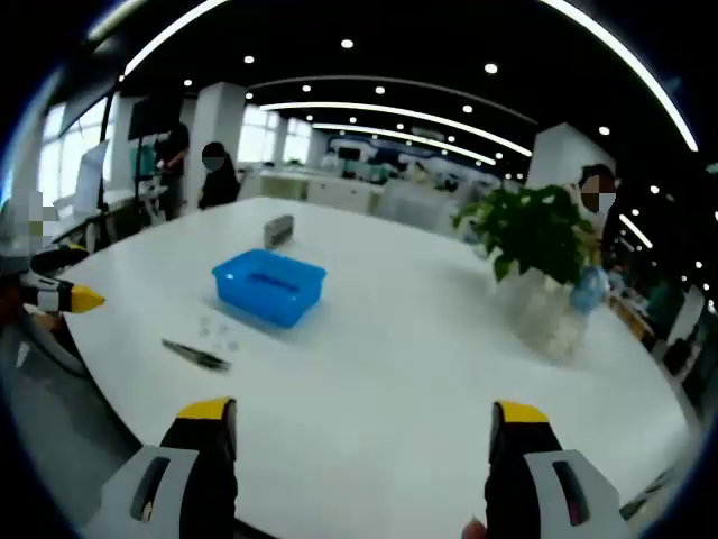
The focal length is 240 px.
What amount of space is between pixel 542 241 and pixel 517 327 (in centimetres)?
20.0

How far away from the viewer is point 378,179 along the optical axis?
5.003m

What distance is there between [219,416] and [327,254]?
553mm

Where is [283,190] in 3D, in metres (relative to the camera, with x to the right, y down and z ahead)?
(-1.229, -1.464, 3.289)

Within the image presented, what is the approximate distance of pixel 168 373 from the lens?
0.198m

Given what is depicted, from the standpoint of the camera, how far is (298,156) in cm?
528.2

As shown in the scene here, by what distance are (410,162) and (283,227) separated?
5446 millimetres

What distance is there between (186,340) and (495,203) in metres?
0.706

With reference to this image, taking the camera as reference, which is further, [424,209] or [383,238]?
[424,209]

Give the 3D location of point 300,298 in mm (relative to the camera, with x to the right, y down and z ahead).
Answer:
(-90, 19, 330)

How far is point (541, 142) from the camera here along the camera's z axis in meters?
2.519

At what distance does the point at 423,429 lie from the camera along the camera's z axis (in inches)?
8.65

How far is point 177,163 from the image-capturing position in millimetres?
1667

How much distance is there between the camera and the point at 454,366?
319 mm

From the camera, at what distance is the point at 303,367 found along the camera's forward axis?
0.893 feet

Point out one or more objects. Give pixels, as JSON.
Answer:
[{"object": "glass vessel", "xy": [550, 318]}]

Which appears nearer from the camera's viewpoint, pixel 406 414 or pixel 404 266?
pixel 406 414

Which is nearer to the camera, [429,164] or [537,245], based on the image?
[537,245]
